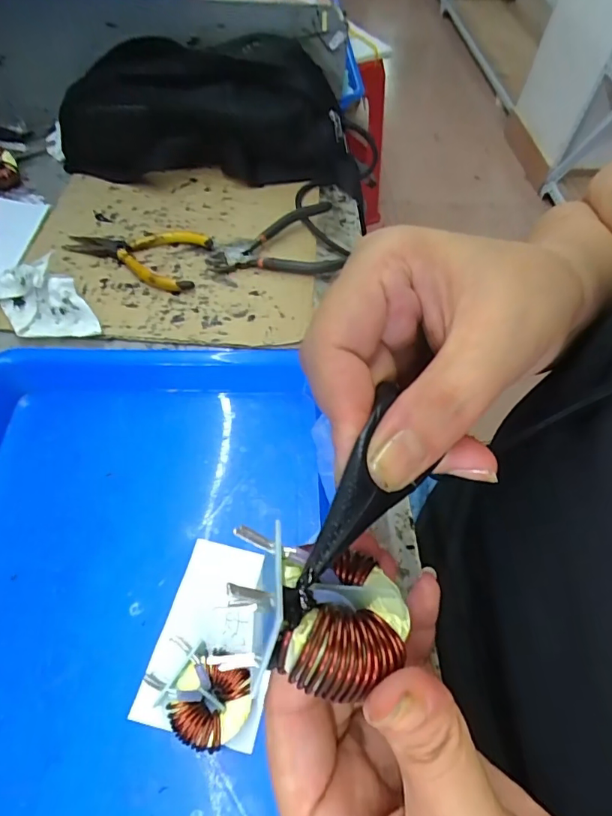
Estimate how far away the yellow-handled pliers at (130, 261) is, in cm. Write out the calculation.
Opposite edges: (65, 245), (194, 287)
Real span parallel to the image plane ≈ 11.9 cm
Span in the image = sqrt((194 - 65)^2 + (287 - 245)^2) = 136 px
Focal length ≈ 470 px
Depth = focal length * real span / span in the image = 470 * 11.9 / 136 = 41.1 cm
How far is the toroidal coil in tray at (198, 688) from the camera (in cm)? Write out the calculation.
Opposite edges: (200, 643), (200, 751)
Real span parallel to the image plane ≈ 5.4 cm
Span in the image = 751 - 643 = 108 px
Depth = focal length * real span / span in the image = 470 * 5.4 / 108 = 23.5 cm
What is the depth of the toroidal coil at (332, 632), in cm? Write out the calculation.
Opposite edges: (347, 549), (347, 702)
Real span parallel to the image plane ≈ 4.0 cm
Span in the image = 702 - 549 = 153 px
Depth = focal length * real span / span in the image = 470 * 4.0 / 153 = 12.3 cm
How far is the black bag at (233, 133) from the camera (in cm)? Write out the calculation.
Opposite edges: (58, 117), (362, 174)
Real span parallel to the image plane ≈ 30.0 cm
Span in the image = sqrt((362 - 58)^2 + (174 - 117)^2) = 309 px
Depth = focal length * real span / span in the image = 470 * 30.0 / 309 = 45.6 cm
